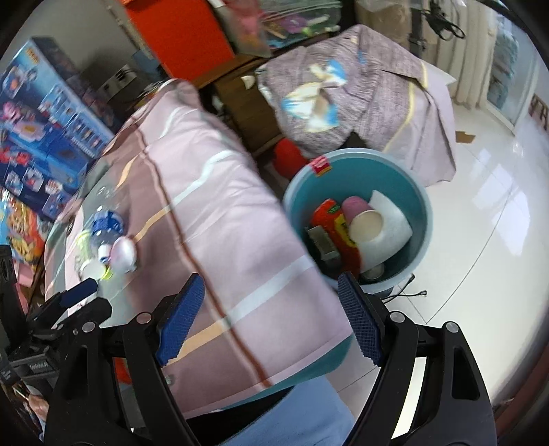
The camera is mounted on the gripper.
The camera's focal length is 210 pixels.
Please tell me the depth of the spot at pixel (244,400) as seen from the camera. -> Its depth is about 15.9 cm.
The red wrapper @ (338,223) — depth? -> 41.2 cm or so.
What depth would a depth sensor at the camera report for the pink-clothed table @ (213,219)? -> Roughly 25.8 cm.
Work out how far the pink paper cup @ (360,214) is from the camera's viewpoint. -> 35.7 cm or so.
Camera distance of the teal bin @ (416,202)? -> Somewhere near 27.8 cm.
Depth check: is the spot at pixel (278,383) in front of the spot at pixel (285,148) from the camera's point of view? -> Yes
